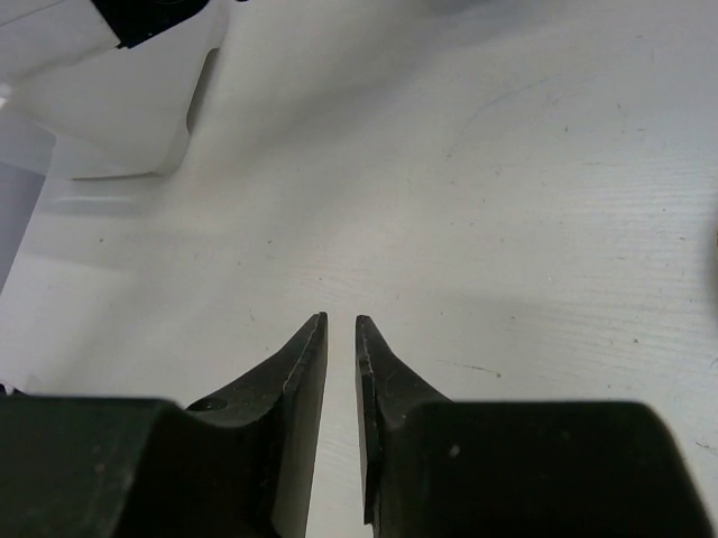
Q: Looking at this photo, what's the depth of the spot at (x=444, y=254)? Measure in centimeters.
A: 29.0 centimeters
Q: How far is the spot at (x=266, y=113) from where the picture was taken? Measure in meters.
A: 0.434 meters
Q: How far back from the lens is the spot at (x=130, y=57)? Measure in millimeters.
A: 423 millimeters
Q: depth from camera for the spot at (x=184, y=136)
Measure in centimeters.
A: 49.0 centimeters
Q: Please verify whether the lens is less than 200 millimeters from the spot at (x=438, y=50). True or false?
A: False
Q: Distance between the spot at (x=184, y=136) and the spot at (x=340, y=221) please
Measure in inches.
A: 10.2 inches
